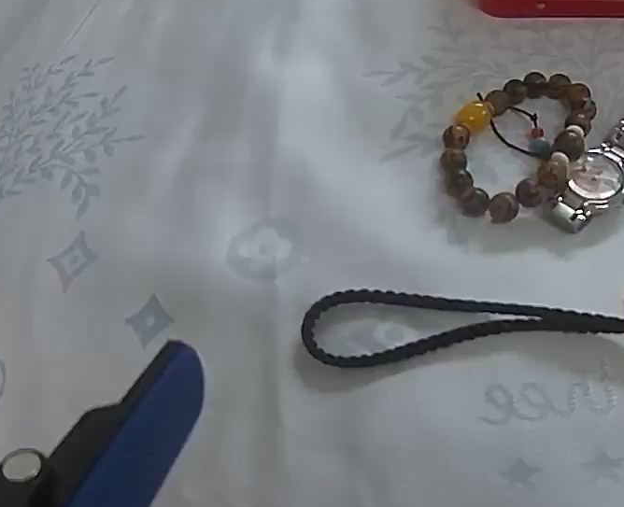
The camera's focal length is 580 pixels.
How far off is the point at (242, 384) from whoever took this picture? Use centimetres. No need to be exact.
21
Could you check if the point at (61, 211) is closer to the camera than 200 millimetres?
No
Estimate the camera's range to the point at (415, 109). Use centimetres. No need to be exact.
26
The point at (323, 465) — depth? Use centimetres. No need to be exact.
19
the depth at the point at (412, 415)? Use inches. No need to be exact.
7
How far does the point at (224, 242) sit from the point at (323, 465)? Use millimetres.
106
